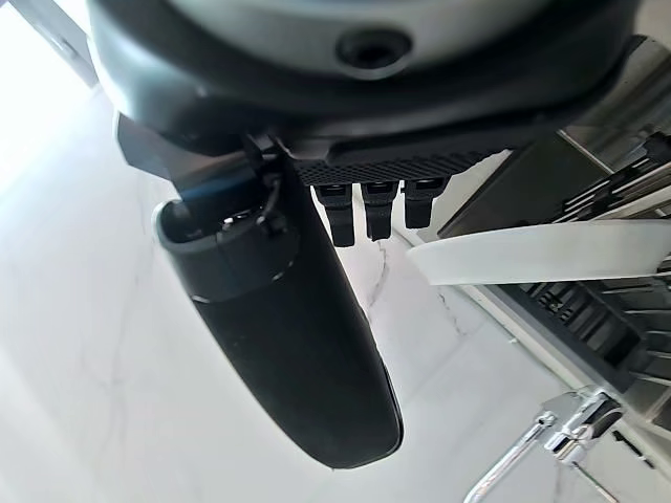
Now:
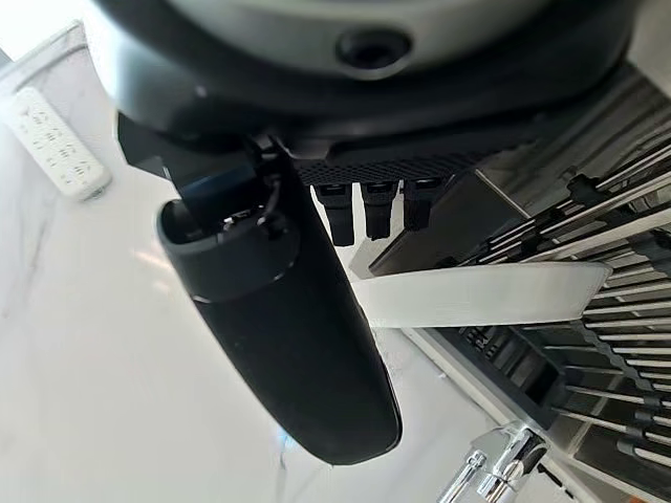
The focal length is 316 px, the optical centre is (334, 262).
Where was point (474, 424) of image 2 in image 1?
[545, 389]
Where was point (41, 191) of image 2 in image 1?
hidden
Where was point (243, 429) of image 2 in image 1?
hidden
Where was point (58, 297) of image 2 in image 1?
hidden
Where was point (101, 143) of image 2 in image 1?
hidden
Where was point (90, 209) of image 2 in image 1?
hidden
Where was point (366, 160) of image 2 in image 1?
on the gripper
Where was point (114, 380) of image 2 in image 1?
hidden
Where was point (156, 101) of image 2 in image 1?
on the gripper
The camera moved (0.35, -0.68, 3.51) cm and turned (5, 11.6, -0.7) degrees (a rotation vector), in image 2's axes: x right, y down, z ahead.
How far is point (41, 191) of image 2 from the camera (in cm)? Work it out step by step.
In image 1: hidden, so can't triangulate
Depth ≈ 51.8 cm
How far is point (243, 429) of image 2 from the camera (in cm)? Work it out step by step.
In image 1: hidden, so can't triangulate
Depth ≈ 47.7 cm
